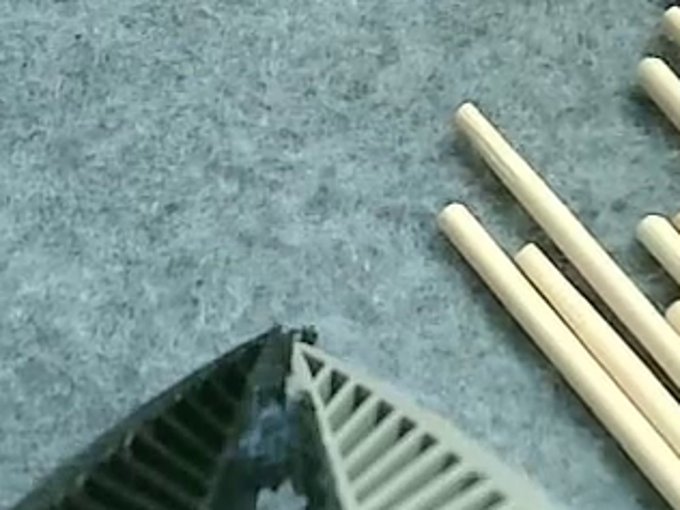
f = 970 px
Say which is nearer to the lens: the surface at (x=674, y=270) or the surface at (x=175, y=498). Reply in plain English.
The surface at (x=175, y=498) sits closer.
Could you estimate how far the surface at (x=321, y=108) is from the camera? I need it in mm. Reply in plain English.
I'd estimate 181mm.
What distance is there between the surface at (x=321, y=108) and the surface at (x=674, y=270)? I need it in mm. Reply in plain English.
~69mm
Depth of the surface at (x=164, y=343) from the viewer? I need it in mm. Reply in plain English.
167mm.
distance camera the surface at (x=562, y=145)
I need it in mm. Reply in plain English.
Estimated at 174mm.
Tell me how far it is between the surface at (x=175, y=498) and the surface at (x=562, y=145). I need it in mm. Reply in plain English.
Around 103mm, point to point.
